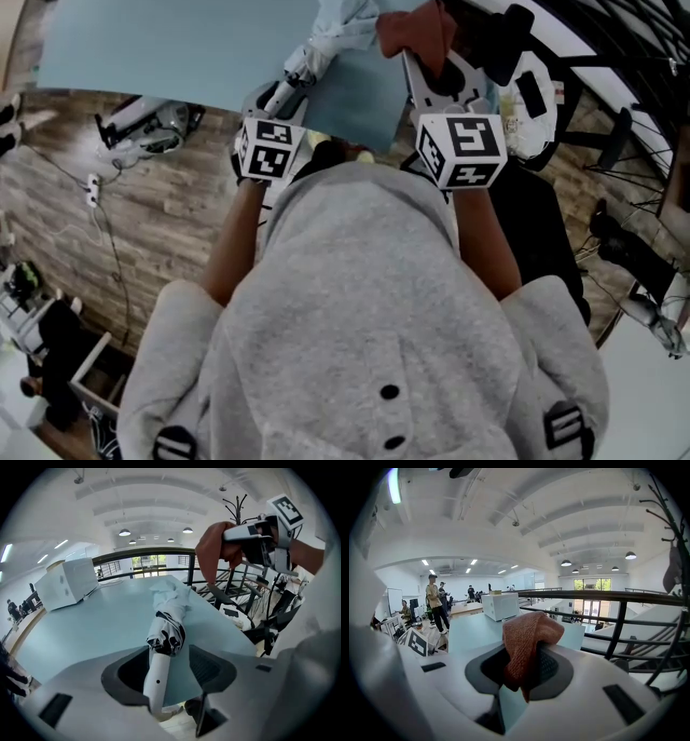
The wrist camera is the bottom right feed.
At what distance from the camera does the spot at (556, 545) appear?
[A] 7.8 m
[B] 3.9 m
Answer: [B]
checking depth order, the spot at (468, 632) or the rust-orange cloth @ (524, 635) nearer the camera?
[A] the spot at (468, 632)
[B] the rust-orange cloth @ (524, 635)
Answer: [B]
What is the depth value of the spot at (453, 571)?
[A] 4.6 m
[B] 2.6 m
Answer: [A]
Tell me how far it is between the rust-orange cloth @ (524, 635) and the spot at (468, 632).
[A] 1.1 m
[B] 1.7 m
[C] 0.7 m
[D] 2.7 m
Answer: [C]
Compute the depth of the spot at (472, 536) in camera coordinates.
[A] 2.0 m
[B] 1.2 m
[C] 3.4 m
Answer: [A]
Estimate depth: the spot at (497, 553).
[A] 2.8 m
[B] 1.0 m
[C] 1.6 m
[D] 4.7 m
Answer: [A]
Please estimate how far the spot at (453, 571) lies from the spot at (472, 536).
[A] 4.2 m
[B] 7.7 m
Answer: [A]
